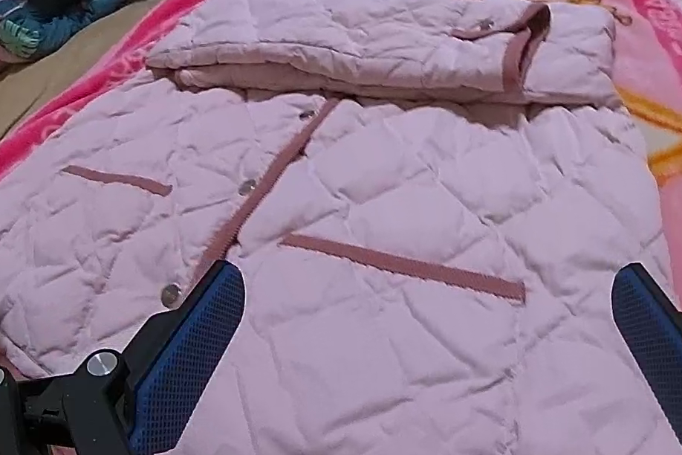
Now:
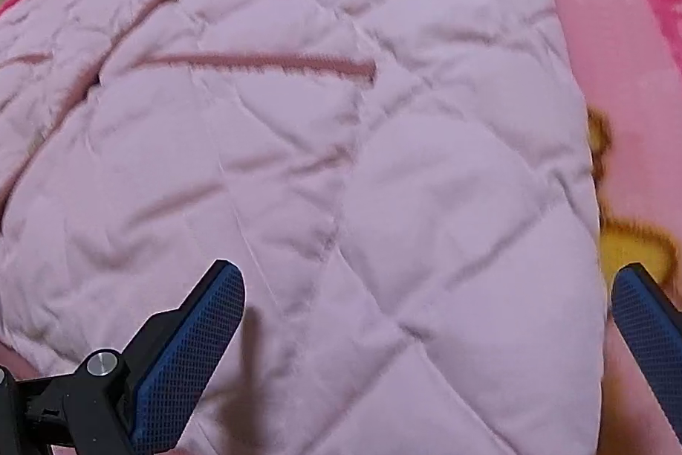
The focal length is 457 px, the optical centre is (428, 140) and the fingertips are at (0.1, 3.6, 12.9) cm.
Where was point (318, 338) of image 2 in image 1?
out of view
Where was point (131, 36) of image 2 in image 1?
[267, 196]
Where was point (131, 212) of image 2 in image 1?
[331, 417]
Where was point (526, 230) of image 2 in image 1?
[645, 441]
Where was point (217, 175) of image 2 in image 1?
[405, 388]
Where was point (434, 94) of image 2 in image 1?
[576, 323]
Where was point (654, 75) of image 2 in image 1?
out of view
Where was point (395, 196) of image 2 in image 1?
[557, 417]
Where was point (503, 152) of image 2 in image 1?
[632, 380]
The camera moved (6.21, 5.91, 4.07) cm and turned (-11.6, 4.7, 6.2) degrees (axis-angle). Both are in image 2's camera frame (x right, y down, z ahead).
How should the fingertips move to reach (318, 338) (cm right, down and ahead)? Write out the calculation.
In image 1: out of view, so can't triangulate
Estimated depth: about 11.8 cm
Right of the camera: about -3.1 cm
Down from the camera: about 5.6 cm
From the fingertips = (right, down, depth) - fingertips = (-3.1, 5.6, 11.8) - (0.1, 3.6, 12.9) = (-3.2, 2.0, -1.1) cm
Would the fingertips close on that exact spot? maybe
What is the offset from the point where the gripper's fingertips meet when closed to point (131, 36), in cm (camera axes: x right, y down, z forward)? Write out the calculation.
In image 1: (267, 196)
Lens distortion: too large to triangulate
Estimated depth: about 24.4 cm
Right of the camera: about -19.2 cm
Down from the camera: about -6.7 cm
From the fingertips = (right, down, depth) - fingertips = (-19.2, -6.7, 24.4) - (0.1, 3.6, 12.9) = (-19.3, -10.3, 11.5) cm
Would the fingertips close on that exact spot? no
